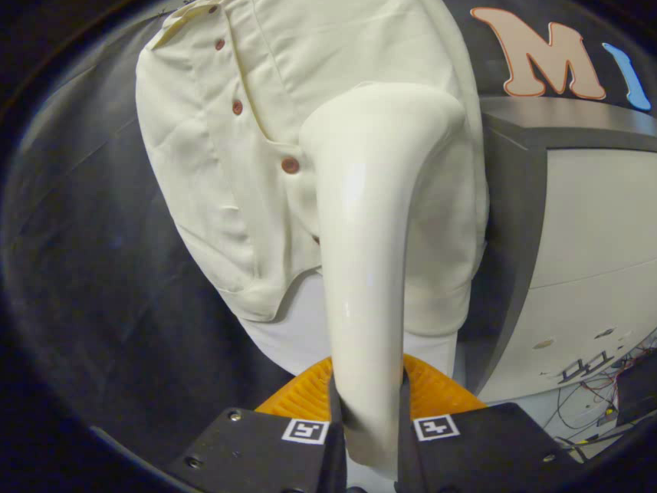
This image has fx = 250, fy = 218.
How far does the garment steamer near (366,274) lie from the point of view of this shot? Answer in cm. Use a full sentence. The distance between the lens and the garment steamer near (366,274) is 9.7 cm.
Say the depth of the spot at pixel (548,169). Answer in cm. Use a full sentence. In camera coordinates, the spot at pixel (548,169) has a depth of 10.5 cm.
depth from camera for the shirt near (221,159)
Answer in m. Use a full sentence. The distance from the camera to the shirt near (221,159) is 0.219 m.
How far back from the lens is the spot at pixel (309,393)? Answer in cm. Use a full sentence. In this image, the depth of the spot at pixel (309,393) is roughly 9.5 cm.
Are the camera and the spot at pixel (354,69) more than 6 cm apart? yes
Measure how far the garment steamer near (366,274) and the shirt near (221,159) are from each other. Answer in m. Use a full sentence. As the crow flies, the garment steamer near (366,274) to the shirt near (221,159) is 0.205 m.
